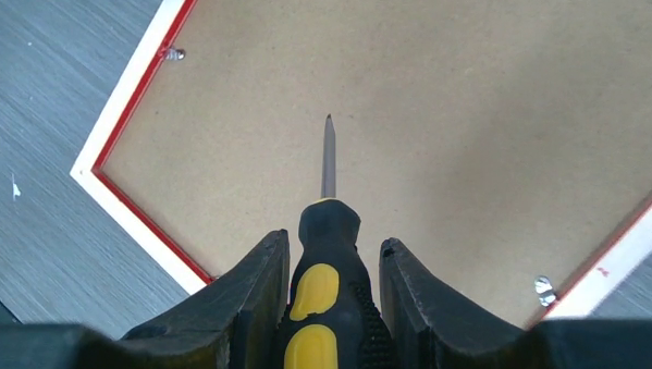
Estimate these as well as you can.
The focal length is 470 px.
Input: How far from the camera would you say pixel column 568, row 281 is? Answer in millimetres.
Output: The camera is 260 millimetres from pixel column 568, row 281.
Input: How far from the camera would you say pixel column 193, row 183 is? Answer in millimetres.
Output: The camera is 345 millimetres from pixel column 193, row 183.
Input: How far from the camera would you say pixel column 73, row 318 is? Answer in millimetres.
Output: The camera is 408 millimetres from pixel column 73, row 318.
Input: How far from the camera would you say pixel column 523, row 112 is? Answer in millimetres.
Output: The camera is 264 millimetres from pixel column 523, row 112.
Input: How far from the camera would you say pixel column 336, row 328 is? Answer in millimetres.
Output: The camera is 78 millimetres from pixel column 336, row 328.
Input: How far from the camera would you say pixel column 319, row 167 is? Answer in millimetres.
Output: The camera is 309 millimetres from pixel column 319, row 167.
